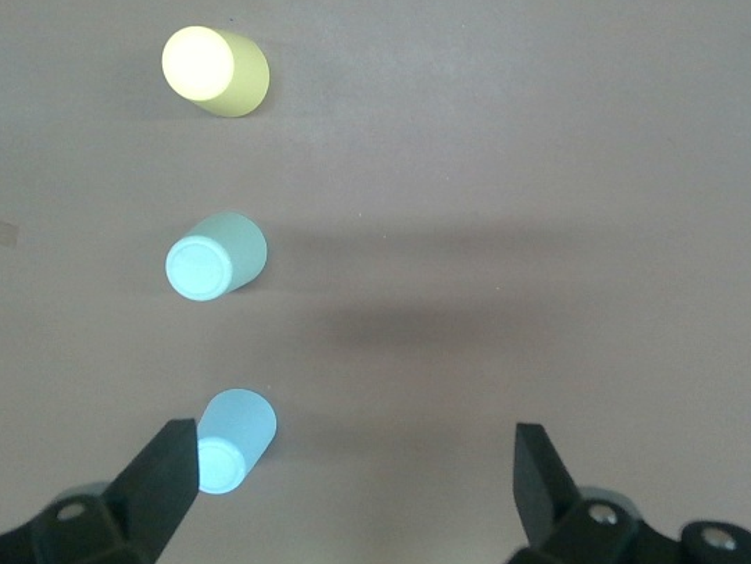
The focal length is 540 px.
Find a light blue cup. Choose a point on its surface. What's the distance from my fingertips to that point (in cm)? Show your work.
Where the fingertips would meet: at (362, 435), depth ≈ 16.4 cm
Light blue cup: at (231, 441), depth ≈ 48.0 cm
Ahead = object depth − fingertip depth = 48.0 − 16.4 = 31.6 cm
Right of the fingertips ≈ -13.9 cm
Down from the fingertips ≈ 12.1 cm
Straight-line distance = √(ahead² + right² + down²) = √(31.6² + (-13.9)² + 12.1²) = 36.6 cm
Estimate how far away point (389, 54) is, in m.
0.495
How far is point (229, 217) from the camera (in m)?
0.508
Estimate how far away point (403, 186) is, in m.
0.516
